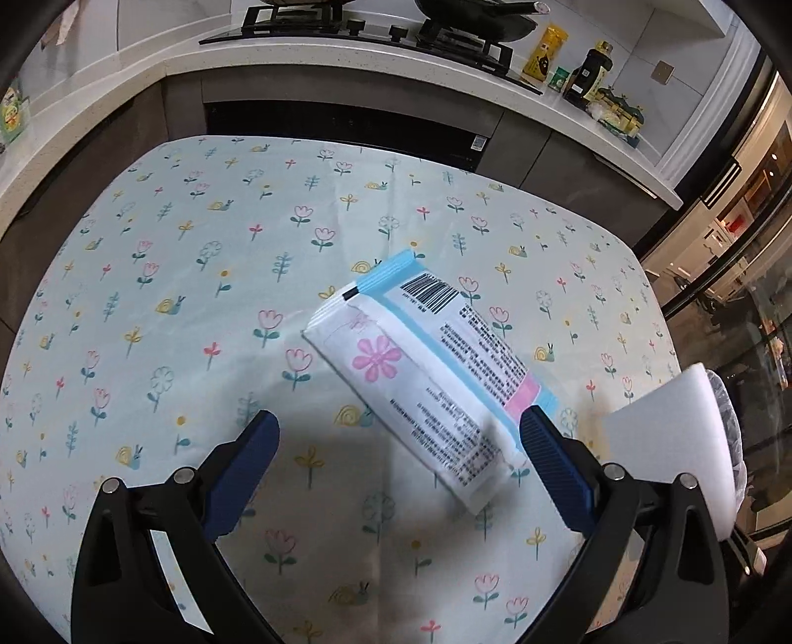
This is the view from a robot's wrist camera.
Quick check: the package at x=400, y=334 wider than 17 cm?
No
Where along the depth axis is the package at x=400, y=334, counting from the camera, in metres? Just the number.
0.152
